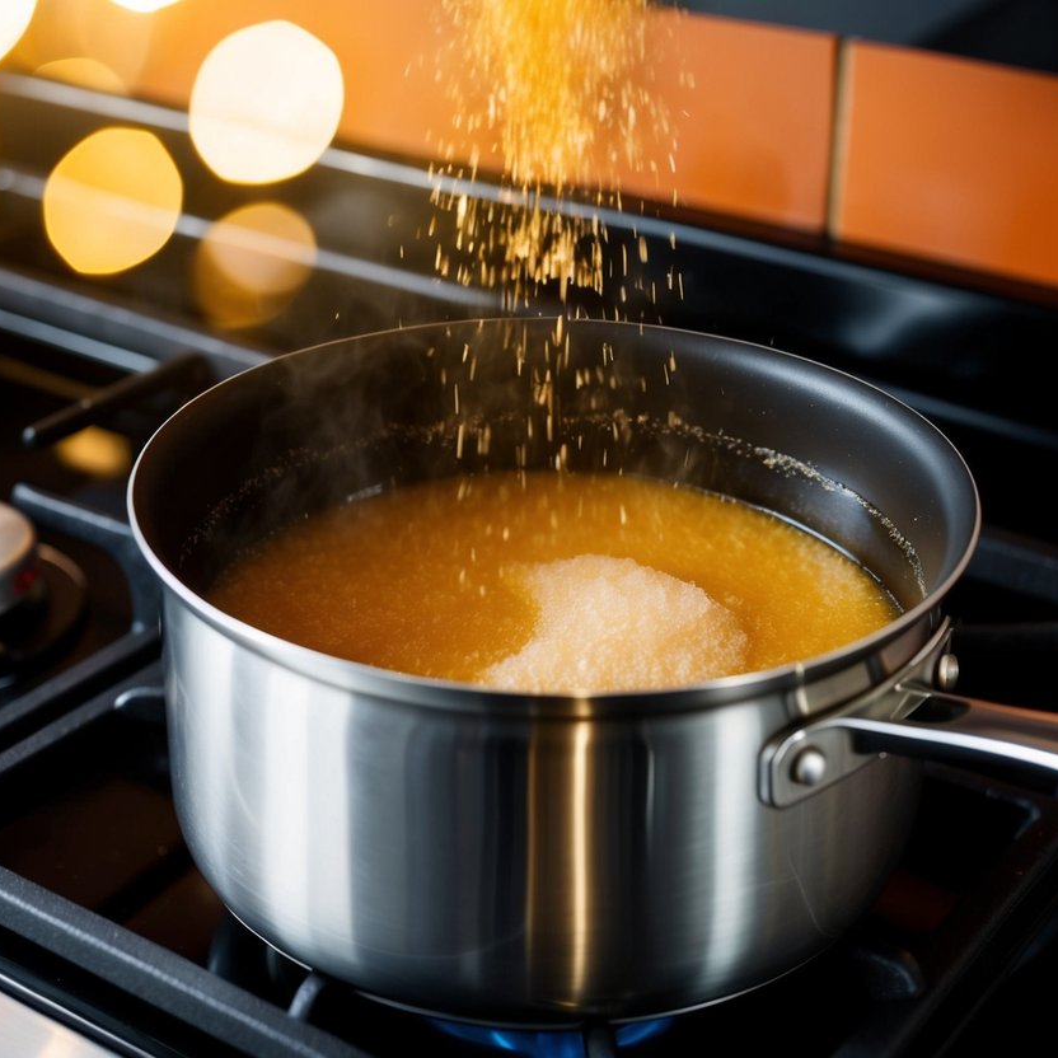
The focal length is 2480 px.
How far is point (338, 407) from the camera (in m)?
0.670
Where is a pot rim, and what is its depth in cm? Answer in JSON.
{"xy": [532, 700], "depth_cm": 50.1}
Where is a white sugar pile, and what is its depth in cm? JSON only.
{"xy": [617, 630], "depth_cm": 60.0}
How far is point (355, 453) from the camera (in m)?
0.693
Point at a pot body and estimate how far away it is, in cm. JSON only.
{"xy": [537, 782], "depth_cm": 51.3}
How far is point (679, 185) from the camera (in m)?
0.802
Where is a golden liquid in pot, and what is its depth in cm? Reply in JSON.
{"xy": [556, 584], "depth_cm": 64.3}
